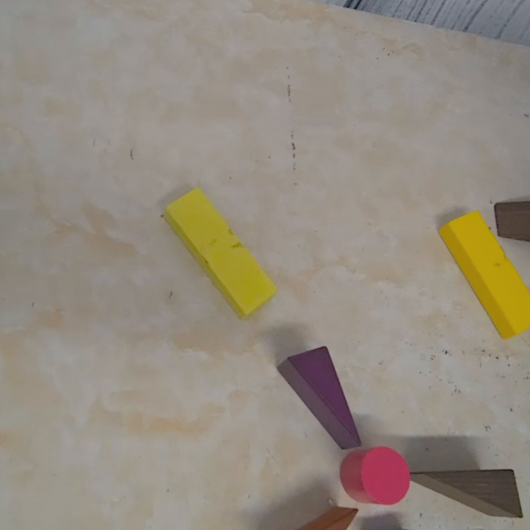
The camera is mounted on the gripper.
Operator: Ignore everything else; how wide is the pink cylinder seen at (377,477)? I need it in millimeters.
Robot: 39 millimeters
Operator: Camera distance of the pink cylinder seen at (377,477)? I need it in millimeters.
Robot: 262 millimeters
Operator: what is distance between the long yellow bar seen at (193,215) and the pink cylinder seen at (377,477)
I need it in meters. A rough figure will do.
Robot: 0.19 meters
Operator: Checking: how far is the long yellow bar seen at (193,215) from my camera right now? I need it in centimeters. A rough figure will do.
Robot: 31 centimeters
